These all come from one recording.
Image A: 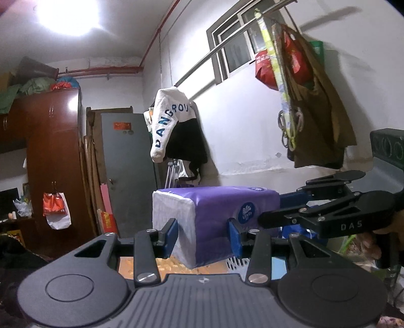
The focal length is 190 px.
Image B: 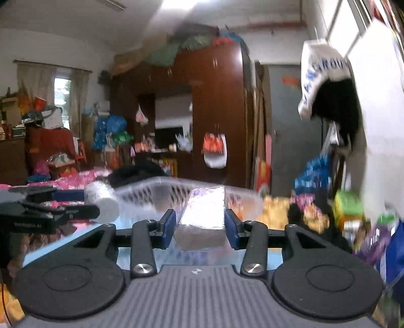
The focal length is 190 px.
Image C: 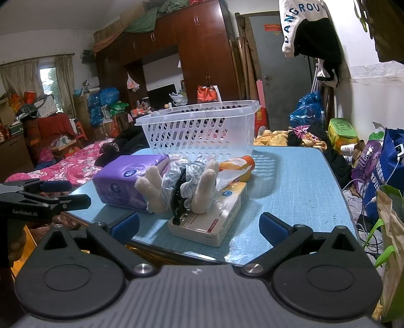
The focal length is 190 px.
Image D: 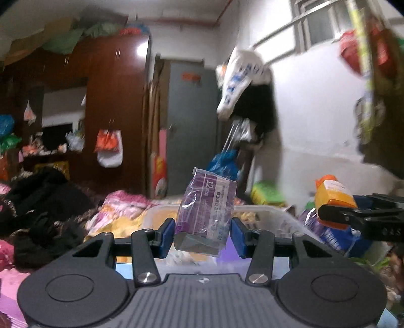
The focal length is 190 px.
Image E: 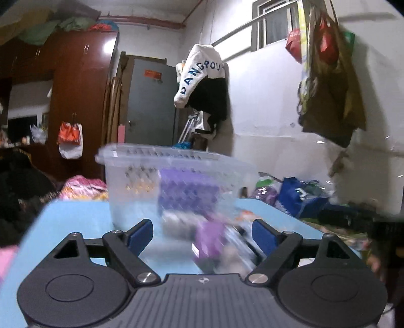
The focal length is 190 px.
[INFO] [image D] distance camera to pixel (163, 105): 2.50 m
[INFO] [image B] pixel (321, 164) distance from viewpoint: 1.43 m
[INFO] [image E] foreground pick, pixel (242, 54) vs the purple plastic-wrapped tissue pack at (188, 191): The purple plastic-wrapped tissue pack at (188, 191)
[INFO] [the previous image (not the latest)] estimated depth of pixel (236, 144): 1.87 m
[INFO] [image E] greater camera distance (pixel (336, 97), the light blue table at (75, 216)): Pixel (336, 97)
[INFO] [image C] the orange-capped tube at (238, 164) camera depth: 0.31 m
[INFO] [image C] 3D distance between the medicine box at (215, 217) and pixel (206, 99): 2.46 m
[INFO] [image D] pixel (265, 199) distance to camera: 1.20 m
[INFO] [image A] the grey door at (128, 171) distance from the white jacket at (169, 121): 1.54 m
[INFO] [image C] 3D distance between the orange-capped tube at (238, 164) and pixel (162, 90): 3.07 m
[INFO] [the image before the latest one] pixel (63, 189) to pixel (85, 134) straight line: 1.33 m
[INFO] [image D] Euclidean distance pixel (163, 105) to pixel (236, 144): 1.30 m
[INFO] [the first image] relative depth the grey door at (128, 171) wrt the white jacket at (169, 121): 1.27 m
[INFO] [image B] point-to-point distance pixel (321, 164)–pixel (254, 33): 2.50 m
